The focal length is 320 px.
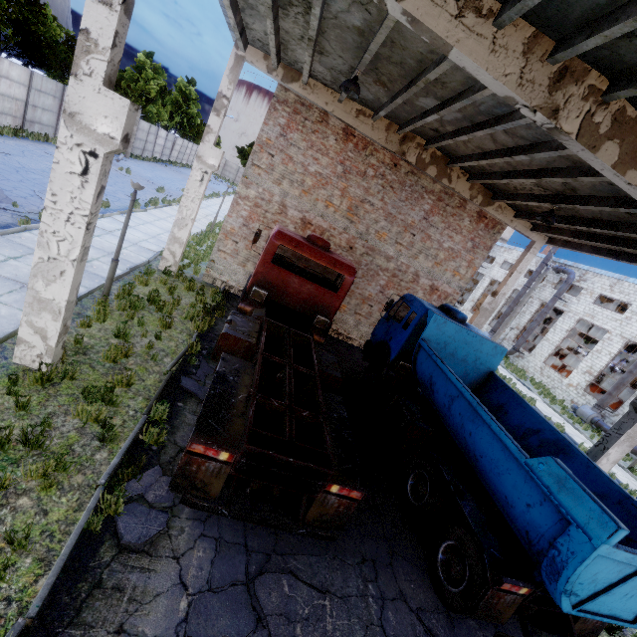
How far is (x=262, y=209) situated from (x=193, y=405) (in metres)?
8.26

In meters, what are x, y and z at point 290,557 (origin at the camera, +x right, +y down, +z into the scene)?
(-0.44, 3.73, 4.97)

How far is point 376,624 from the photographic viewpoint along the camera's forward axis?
4.75m

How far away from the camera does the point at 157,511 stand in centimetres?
468

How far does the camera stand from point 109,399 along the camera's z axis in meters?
5.76

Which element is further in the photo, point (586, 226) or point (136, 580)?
point (586, 226)

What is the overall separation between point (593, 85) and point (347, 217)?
850cm

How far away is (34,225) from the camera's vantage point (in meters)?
10.3

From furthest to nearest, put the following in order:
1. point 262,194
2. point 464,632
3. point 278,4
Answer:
point 262,194 → point 278,4 → point 464,632

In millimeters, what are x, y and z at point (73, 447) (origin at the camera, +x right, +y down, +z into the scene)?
(-3785, 1989, 4914)

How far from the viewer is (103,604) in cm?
358

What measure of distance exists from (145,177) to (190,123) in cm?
2791

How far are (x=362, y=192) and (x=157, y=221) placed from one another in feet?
38.5

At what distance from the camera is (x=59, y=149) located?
456 cm

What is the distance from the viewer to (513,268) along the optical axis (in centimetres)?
1369

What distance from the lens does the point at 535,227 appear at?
12.6 meters

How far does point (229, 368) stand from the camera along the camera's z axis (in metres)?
6.10

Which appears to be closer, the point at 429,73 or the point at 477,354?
the point at 429,73

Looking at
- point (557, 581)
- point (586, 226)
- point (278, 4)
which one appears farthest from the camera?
point (586, 226)

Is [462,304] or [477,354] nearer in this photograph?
[477,354]

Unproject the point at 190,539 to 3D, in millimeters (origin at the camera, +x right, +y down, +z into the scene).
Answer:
(-1834, 3175, 4566)

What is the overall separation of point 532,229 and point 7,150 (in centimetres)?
2481

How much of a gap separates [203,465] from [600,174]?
952cm
